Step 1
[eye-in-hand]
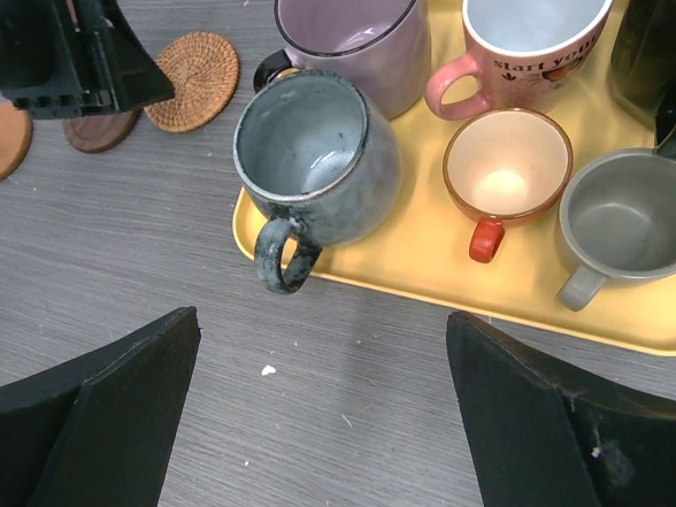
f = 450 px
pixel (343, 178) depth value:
23 cm.
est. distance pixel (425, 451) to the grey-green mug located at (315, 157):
21 cm.
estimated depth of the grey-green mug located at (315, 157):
33 cm.
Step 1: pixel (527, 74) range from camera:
23 cm.
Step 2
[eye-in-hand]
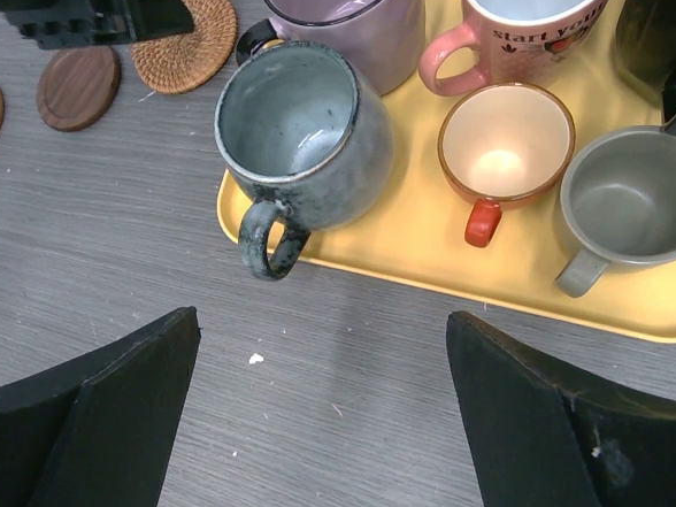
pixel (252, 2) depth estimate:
37 cm.
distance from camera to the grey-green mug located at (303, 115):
30 cm.
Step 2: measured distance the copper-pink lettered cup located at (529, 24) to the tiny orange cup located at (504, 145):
8 cm.
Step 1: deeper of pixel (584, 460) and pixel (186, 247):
Pixel (186, 247).
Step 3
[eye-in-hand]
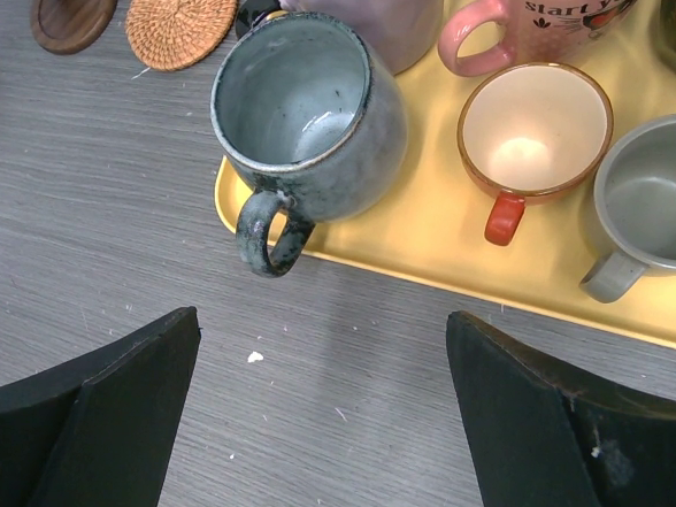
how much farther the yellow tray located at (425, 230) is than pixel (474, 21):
6 cm.
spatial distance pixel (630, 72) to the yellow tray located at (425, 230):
14 cm.
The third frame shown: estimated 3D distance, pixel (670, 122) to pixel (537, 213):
7 cm.
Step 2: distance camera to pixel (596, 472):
7 cm.
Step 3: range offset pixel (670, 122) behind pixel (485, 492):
8 cm.
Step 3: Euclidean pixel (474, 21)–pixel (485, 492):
19 cm.
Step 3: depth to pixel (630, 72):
25 cm.
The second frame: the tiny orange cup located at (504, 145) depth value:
27 cm.
